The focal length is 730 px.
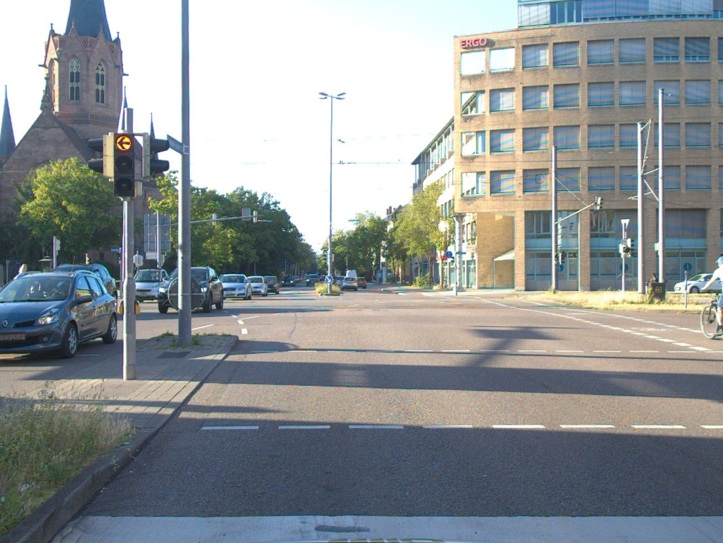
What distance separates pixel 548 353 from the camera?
1293 centimetres

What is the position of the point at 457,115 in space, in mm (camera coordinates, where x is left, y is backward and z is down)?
(-8872, -67240, -13692)

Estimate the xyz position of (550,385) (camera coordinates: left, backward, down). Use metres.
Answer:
(-2.45, -9.55, 1.41)

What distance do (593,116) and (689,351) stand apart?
5437 centimetres

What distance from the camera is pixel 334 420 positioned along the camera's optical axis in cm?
746

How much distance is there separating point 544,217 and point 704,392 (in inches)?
2460

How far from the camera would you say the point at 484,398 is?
8.64m

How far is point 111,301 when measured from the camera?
1499 cm

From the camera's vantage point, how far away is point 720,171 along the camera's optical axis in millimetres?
63809

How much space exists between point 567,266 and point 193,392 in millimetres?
59770

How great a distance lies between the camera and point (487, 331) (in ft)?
55.5

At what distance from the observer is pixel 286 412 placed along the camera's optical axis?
7769 mm

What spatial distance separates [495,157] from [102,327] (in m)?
55.5

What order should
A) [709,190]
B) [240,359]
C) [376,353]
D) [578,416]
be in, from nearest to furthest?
[578,416]
[240,359]
[376,353]
[709,190]

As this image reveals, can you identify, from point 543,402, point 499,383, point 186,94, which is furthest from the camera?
point 186,94

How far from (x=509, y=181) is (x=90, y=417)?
62.4 m

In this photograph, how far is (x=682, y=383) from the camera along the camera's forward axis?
32.1 ft

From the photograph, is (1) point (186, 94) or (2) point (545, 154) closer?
(1) point (186, 94)

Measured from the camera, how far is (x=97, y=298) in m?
13.7

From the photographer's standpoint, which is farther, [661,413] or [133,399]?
[133,399]

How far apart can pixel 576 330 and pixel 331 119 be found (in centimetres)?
4093

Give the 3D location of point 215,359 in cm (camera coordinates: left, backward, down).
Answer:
(238, -1185, 137)

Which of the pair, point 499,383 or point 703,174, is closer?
point 499,383
